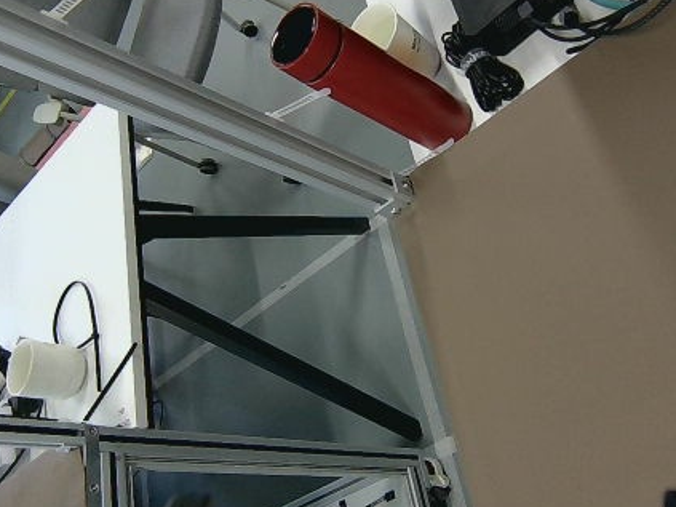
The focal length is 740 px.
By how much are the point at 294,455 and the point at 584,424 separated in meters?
0.816

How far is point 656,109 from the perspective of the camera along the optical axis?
1.810ft

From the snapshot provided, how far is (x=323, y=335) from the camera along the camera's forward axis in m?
1.932

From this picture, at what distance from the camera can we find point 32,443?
1.006 meters

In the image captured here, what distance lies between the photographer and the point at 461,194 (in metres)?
0.675

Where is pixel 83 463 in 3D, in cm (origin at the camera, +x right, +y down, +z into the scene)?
(-34.7, 28.7, 104.4)

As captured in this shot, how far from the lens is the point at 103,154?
148.0 cm

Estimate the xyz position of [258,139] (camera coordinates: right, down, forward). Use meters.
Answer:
(-0.062, -0.088, 0.581)

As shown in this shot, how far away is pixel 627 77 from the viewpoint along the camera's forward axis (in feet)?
1.896

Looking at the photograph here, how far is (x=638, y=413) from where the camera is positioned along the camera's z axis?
1.652 ft

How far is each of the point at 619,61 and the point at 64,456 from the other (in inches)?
35.66

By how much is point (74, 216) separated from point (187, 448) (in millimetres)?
580

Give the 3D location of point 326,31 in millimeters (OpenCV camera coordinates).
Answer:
(-9, -190, 632)

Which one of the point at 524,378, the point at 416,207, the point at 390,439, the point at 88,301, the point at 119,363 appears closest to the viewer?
the point at 524,378

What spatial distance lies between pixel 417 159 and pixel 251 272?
149.7 centimetres

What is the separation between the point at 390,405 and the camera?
5.584 ft

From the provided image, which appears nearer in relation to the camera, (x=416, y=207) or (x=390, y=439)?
(x=416, y=207)

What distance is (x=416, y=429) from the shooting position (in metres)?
1.627

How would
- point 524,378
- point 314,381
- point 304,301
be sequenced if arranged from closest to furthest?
point 524,378 < point 314,381 < point 304,301

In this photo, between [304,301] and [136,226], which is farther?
[304,301]

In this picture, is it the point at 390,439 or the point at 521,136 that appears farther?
the point at 390,439

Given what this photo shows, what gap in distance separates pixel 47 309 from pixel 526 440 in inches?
43.76

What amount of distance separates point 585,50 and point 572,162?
3.89 inches
